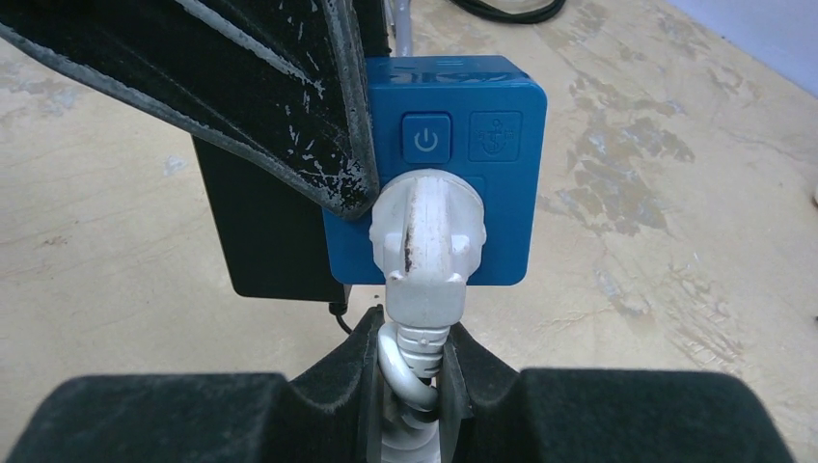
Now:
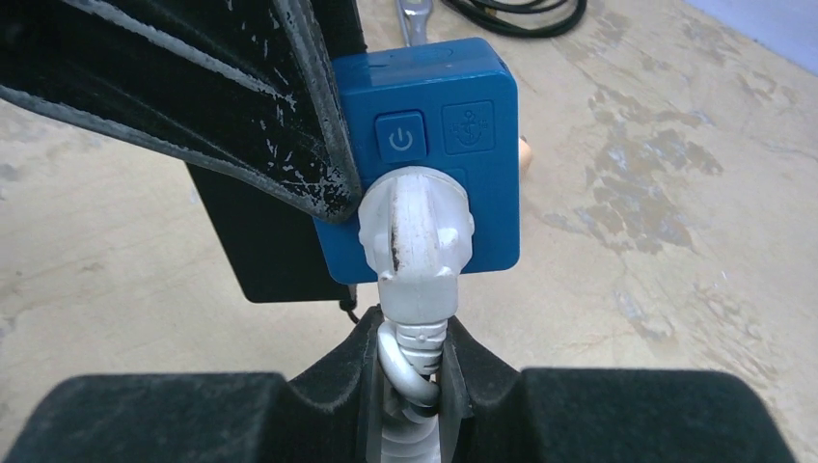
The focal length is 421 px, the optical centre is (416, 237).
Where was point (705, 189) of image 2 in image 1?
[679, 175]
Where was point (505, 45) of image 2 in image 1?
[488, 29]
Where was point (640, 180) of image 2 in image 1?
[618, 165]
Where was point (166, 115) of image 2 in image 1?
moved
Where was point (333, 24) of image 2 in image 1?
moved
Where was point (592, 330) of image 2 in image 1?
[574, 308]
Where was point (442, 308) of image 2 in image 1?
moved
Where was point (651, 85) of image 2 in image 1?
[628, 74]
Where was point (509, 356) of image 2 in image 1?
[495, 333]
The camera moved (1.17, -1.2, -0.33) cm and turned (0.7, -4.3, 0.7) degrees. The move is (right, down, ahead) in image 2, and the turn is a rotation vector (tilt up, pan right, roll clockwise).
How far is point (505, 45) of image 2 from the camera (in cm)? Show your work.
Match in image 1: (488, 29)
Lens distortion: small
Corrected for the turn = (488, 29) rotated by (-0.7, 4.3, -0.7) degrees = (518, 31)
Shift in y = 31 - 45 = -14 px
Pixels from centre = 31 - 237 = -206 px
Depth = (focal length × move down - pixels from centre × move ahead) / shift = (421 × (-1.2) - (-206) × (-0.33)) / (-14) = (-505.2 - 67.98) / (-14) = -573.18 / (-14) = 40.9 cm
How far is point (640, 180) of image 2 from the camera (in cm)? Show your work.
Match in image 1: (618, 165)
Lens distortion: small
Corrected for the turn = (618, 165) rotated by (-0.7, 4.3, -0.7) degrees = (657, 165)
Shift in x = 657 - 640 = 17 px
Pixels from centre = 657 - 416 = 241 px
Depth = (focal length × move right - pixels from centre × move ahead) / shift = (421 × 1.17 - 241 × (-0.33)) / 17 = (492.57 - (-79.53)) / 17 = 572.1 / 17 = 33.7 cm
